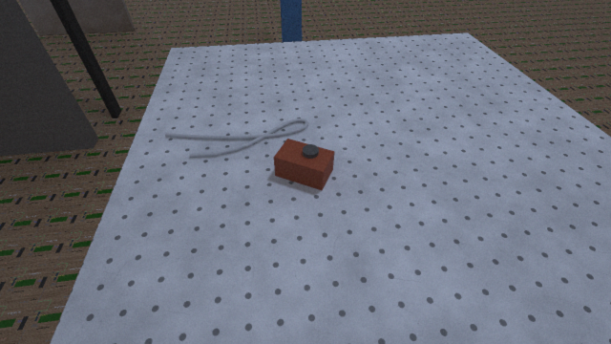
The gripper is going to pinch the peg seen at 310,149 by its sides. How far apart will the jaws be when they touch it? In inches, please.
0.8 inches.
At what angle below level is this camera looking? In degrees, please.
45 degrees.
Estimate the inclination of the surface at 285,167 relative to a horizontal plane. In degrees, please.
90 degrees.
